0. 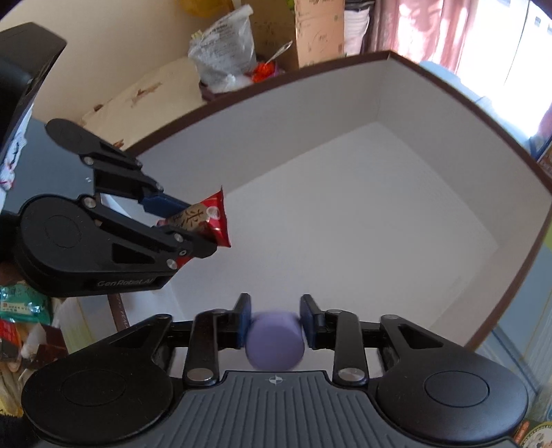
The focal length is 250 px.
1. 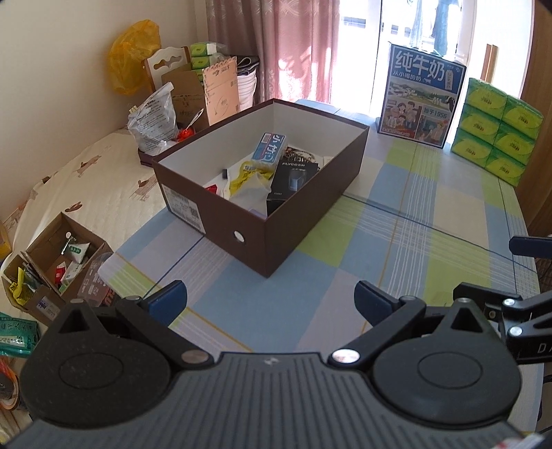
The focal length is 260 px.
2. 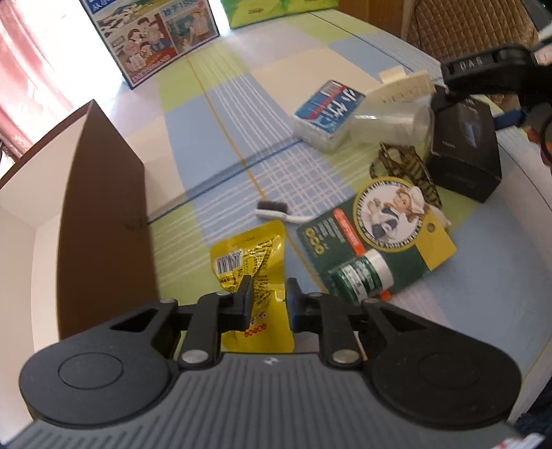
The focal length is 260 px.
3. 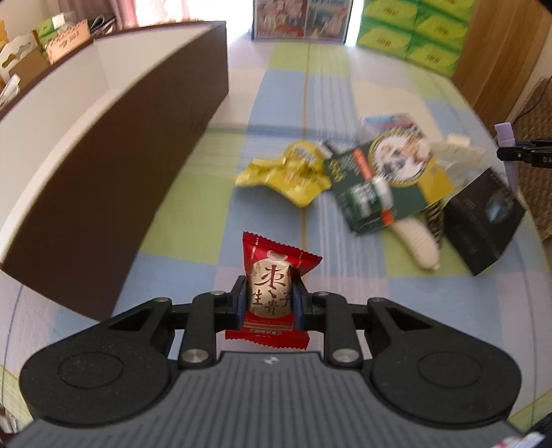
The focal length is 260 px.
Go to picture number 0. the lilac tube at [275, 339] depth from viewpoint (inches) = 4.2
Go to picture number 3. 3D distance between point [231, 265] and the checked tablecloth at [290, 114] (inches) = 8.3
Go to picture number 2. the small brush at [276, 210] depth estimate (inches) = 8.8
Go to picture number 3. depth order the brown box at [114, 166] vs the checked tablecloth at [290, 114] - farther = checked tablecloth
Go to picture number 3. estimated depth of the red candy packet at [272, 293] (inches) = 4.9
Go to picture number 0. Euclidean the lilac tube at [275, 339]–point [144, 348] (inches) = 2.3
